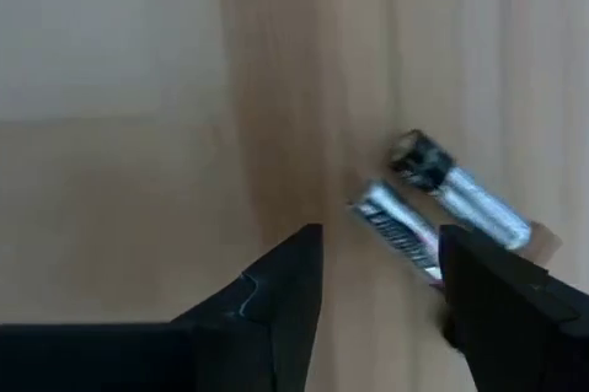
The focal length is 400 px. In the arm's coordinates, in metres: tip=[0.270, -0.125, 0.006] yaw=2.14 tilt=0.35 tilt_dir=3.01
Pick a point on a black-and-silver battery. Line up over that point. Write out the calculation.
Black-and-silver battery: pixel (423, 164)
Going straight down, the gripper lands at: (376, 240)
Error right in the image ≈ 0.013 m
Error up in the image ≈ 0.021 m
Image right, in the arm's axes = (cos(yaw), sin(yaw)) = (cos(2.14), sin(2.14)) = (-0.539, 0.842)
Image up, in the arm's axes = (-sin(yaw), cos(yaw)) = (-0.842, -0.539)
Move = error right · image right + error up · image up = 0.013 · (-0.539, 0.842) + 0.021 · (-0.842, -0.539) = (-0.025, 0.000) m
Target = tip + move = (0.270, -0.125) + (-0.025, 0.000) = (0.245, -0.125) m
Length of the move = √((-0.025)² + 0.000²) = 0.025 m
Already lined up (within 0.02 m)? 0.025 ≥ 0.02, so no
